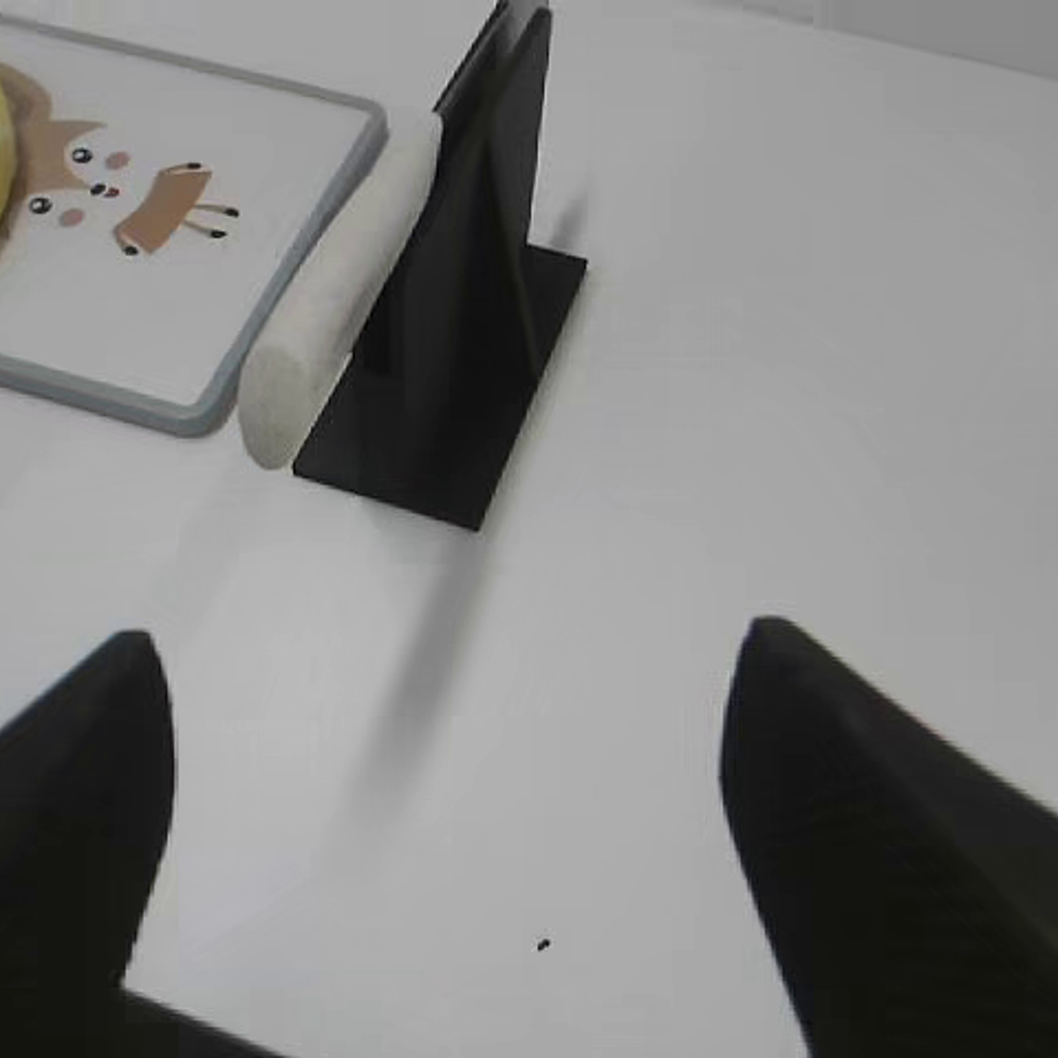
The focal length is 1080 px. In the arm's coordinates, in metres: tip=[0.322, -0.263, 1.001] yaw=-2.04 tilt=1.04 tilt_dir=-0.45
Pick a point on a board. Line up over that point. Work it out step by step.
Board: pixel (179, 186)
Where the gripper would land: (472, 1048)
Offset right in the image ~ -0.127 m
Offset up in the image ~ 0.358 m
Image right, in the arm's axes = (cos(yaw), sin(yaw)) = (cos(-2.04), sin(-2.04)) = (-0.452, -0.892)
Image up, in the arm's axes = (-sin(yaw), cos(yaw)) = (0.892, -0.452)
Move = offset right * image right + offset up * image up = -0.127 * (-0.452, -0.892) + 0.358 * (0.892, -0.452) = (0.377, -0.049) m
Target = tip + move = (0.322, -0.263) + (0.377, -0.049) = (0.699, -0.312) m
Distance to move = sqrt(0.377**2 + (-0.049)**2) = 0.380 m
Lined up already (within 0.02 m)? 0.380 >= 0.02, so no
